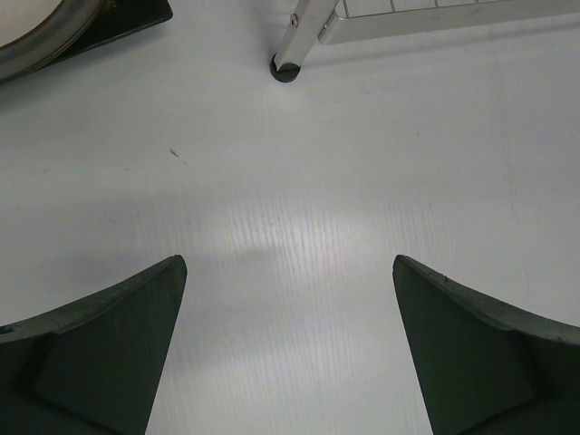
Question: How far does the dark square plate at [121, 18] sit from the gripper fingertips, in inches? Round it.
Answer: Around 8 in

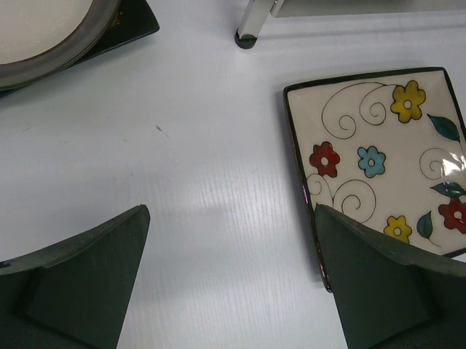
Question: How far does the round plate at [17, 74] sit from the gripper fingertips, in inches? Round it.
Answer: Around 8 in

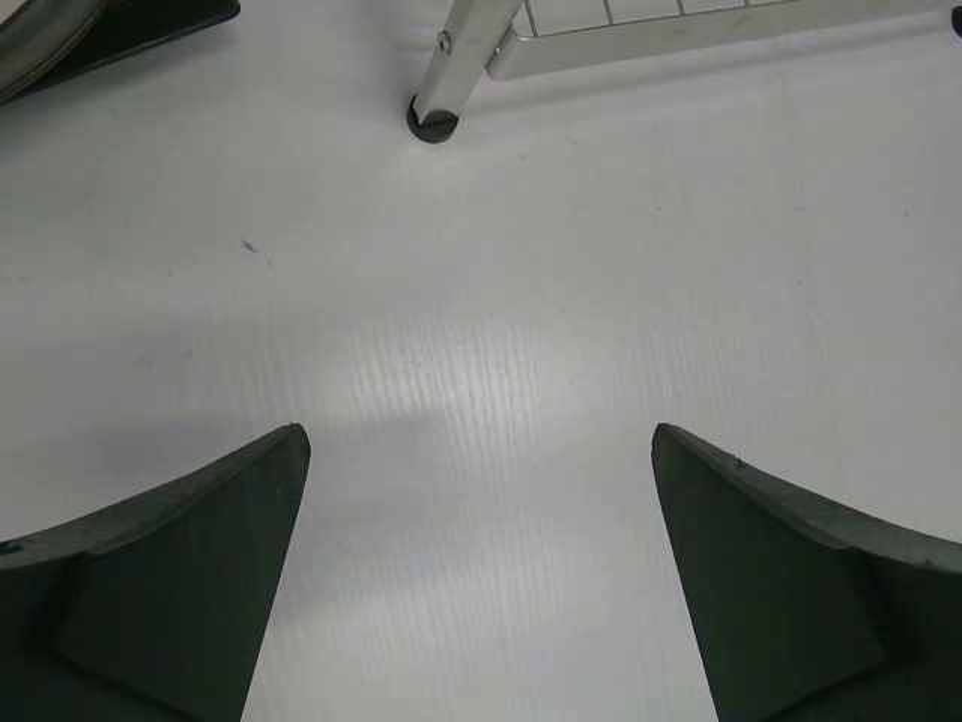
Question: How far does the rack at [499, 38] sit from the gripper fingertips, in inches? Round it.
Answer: Around 6 in

